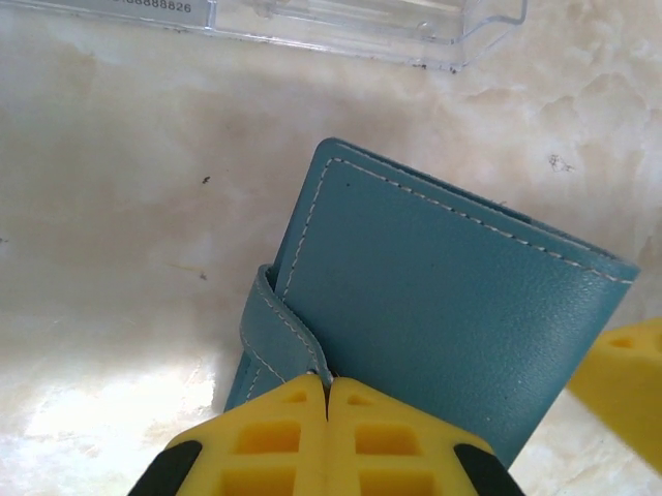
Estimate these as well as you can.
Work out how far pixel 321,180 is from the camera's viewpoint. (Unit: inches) Its depth is about 3.8 in.
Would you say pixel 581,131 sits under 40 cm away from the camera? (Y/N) Y
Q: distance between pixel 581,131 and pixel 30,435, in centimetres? That's roughly 24.5 cm.
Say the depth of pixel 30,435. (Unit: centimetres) Looks like 12.3 cm.
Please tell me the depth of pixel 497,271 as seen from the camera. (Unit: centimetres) Somewhere near 7.8 cm.
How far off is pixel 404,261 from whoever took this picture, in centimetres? 8.7 cm, roughly.
